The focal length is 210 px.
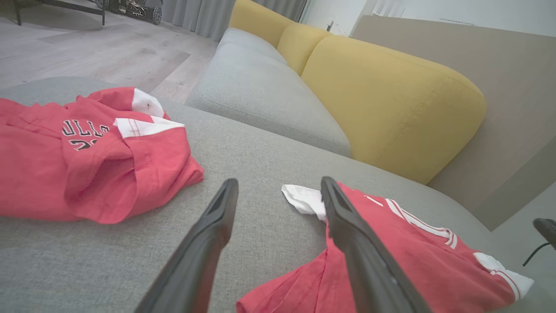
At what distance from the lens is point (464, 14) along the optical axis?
3.647ft

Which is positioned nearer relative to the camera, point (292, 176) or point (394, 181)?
point (292, 176)

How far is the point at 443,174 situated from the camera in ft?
2.588

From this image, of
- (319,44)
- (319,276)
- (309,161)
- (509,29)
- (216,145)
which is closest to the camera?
(319,276)

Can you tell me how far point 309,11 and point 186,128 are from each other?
3.224 m

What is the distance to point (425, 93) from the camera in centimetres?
61.5

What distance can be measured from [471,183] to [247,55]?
1136 millimetres

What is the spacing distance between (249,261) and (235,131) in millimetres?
259

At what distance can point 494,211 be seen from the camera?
2.322 feet

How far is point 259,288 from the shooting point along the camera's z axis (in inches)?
6.72

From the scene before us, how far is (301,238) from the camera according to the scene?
24.2 cm

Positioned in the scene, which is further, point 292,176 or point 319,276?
point 292,176

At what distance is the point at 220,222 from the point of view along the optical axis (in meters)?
0.079

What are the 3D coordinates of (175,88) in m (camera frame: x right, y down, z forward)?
(-0.650, -0.488, 1.329)

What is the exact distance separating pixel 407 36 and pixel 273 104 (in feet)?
3.299

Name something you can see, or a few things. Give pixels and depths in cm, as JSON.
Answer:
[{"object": "yellow backrest", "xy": [391, 100], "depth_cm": 70.0}]

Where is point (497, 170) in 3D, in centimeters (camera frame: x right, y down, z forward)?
(69.6, 1.4, 64.5)

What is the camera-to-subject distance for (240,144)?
0.355 meters
